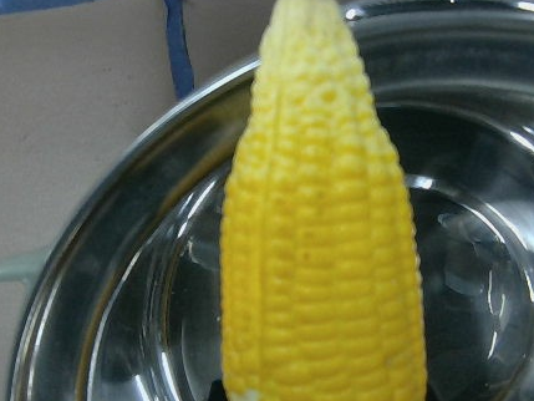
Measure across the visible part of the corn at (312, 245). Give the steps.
Actual size ≈ 4.5 cm
Edge pixels: (220, 246), (413, 244)
Size in pixels = √((413 - 220)² + (246 - 244)²) = 193 px
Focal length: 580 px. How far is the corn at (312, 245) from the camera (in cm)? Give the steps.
Distance from the camera = focal length × actual size / size in pixels = 580 × 4.5 / 193 = 13.5 cm
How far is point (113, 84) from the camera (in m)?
0.26
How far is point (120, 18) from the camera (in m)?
0.26
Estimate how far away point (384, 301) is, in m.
0.13
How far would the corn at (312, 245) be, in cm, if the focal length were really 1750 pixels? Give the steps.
Distance from the camera = focal length × actual size / size in pixels = 1750 × 4.5 / 193 = 40.8 cm
